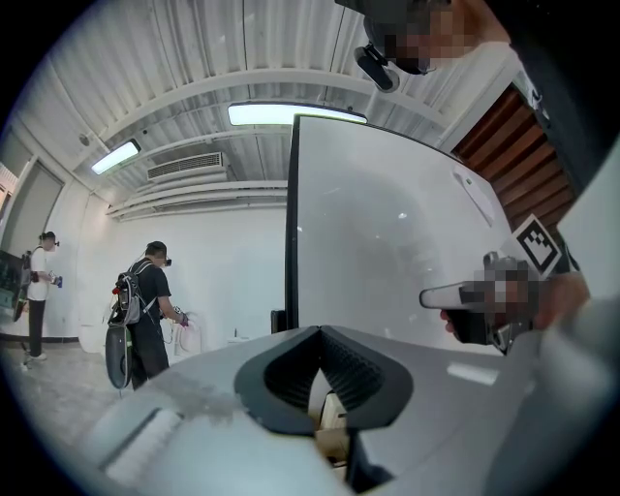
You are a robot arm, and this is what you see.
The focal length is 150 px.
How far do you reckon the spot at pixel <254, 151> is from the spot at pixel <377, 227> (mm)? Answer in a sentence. The distance is about 1993 mm.
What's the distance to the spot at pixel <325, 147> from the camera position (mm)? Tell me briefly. 332 mm or so.
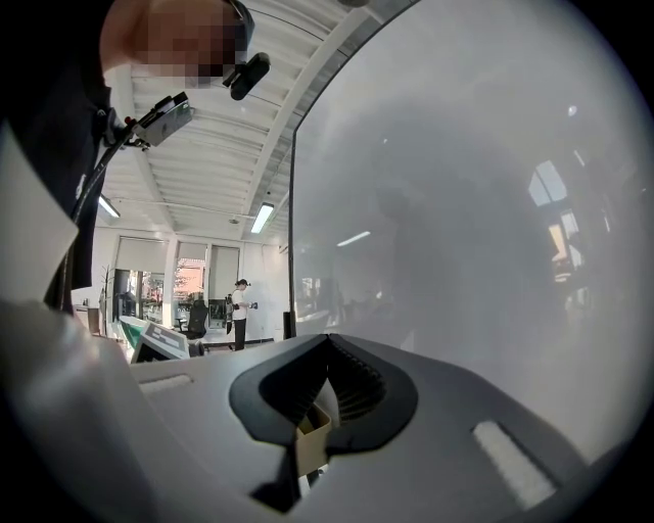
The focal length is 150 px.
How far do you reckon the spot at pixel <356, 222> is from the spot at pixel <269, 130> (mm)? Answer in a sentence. The distance is about 1879 mm.
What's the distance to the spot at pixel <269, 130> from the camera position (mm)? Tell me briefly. 1316 mm or so.
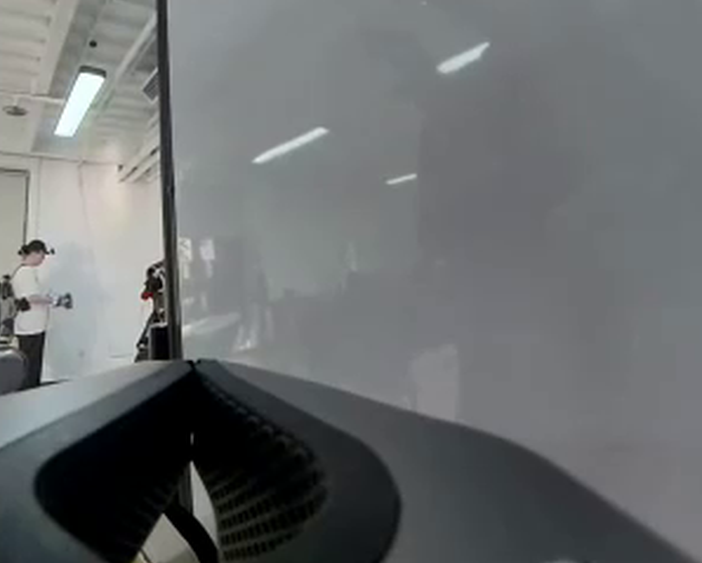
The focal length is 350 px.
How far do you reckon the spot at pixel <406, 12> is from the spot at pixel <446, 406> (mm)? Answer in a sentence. The distance is about 159 mm.
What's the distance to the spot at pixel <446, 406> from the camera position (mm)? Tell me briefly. 151 mm or so.
